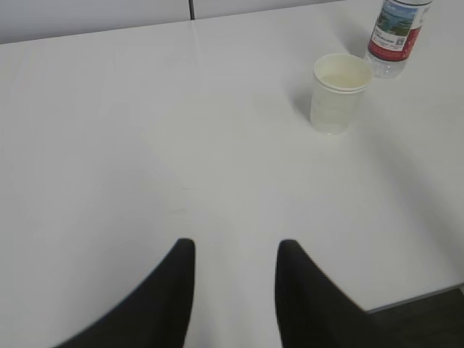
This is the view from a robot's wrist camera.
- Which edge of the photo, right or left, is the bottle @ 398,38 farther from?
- left
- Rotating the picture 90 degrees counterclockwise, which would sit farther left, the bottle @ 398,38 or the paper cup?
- the bottle
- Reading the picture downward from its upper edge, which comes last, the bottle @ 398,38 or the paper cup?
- the paper cup
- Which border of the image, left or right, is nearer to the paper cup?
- right
